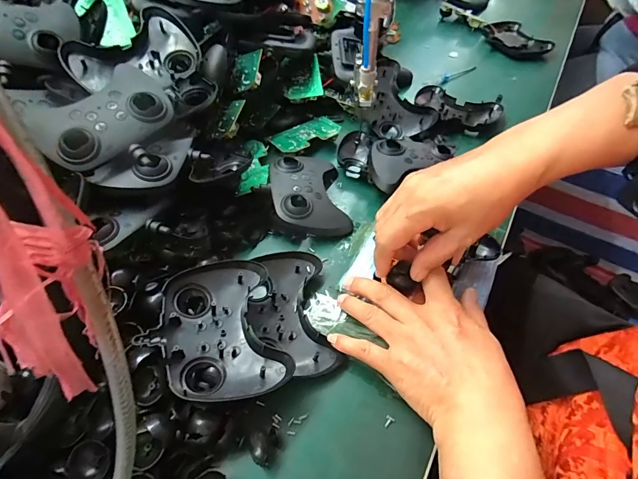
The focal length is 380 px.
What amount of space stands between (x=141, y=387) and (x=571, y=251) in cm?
138.6

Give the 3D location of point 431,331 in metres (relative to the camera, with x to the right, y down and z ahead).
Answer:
(0.085, 0.070, 0.287)

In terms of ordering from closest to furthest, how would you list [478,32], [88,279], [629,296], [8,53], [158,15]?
[88,279] → [8,53] → [158,15] → [478,32] → [629,296]

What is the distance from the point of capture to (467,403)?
242mm

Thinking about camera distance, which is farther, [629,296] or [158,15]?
[629,296]

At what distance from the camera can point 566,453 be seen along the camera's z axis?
277mm

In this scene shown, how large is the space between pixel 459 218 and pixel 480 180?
0.098 feet

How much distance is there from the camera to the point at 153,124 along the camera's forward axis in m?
0.353

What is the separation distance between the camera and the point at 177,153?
1.213 feet

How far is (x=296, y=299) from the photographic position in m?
0.364

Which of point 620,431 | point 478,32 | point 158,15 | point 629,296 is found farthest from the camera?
point 629,296

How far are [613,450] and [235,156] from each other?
1.356 feet

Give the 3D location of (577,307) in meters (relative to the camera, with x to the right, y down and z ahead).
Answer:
(0.312, 0.082, 0.454)

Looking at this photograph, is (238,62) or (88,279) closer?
(88,279)

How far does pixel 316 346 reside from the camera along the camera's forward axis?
0.335 meters

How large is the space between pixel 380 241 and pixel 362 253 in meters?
0.091

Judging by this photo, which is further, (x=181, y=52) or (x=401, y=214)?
(x=181, y=52)

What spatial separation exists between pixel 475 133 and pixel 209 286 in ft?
1.348

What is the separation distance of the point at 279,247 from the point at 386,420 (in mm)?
201

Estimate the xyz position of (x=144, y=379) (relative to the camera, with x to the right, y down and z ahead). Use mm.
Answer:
(-136, 109, 296)

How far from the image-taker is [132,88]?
35.5cm

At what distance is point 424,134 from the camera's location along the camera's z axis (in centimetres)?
51.9

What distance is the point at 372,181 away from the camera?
43.3 centimetres
